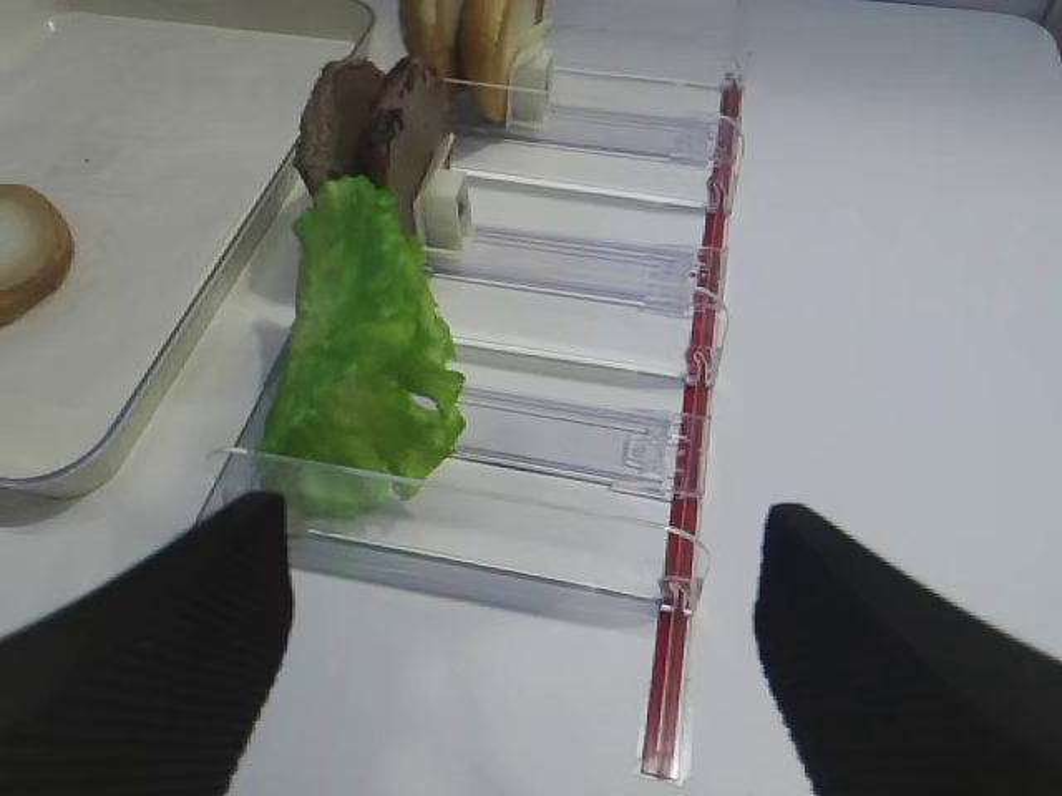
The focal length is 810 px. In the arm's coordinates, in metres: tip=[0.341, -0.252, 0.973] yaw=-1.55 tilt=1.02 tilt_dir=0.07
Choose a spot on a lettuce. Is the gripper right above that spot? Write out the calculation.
Lettuce: pixel (365, 340)
Going straight down, the gripper lands at: (571, 777)
Error right in the image ≈ -0.064 m
Error up in the image ≈ 0.122 m
Image right, in the arm's axes = (cos(yaw), sin(yaw)) = (cos(-1.55), sin(-1.55)) = (0.021, -1.000)
Image up, in the arm's axes = (-sin(yaw), cos(yaw)) = (1.000, 0.021)
Move = error right × image right + error up × image up = -0.064 × (0.021, -1.000) + 0.122 × (1.000, 0.021) = (0.121, 0.067) m
New position = tip + move = (0.341, -0.252) + (0.121, 0.067) = (0.462, -0.185) m
Distance to move = √(0.121² + 0.067²) = 0.138 m
Lined up (within 0.02 m)? 0.138 ≥ 0.02, so no
